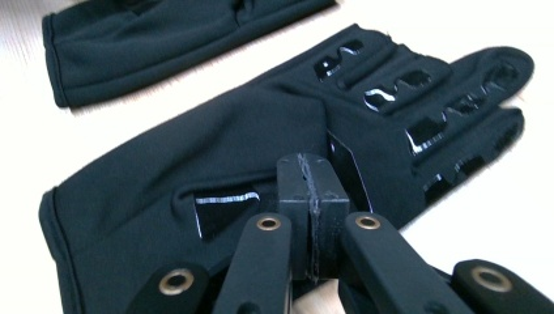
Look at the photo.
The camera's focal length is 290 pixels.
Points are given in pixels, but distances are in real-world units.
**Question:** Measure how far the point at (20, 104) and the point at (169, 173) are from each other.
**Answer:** 12.8 centimeters

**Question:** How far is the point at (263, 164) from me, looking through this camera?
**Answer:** 11.8 centimeters

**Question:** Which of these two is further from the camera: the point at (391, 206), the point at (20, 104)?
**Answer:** The point at (20, 104)

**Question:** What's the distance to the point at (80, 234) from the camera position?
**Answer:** 10.1 centimeters

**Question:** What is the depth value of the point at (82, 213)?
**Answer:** 10.7 centimeters

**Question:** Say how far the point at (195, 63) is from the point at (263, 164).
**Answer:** 9.8 centimeters

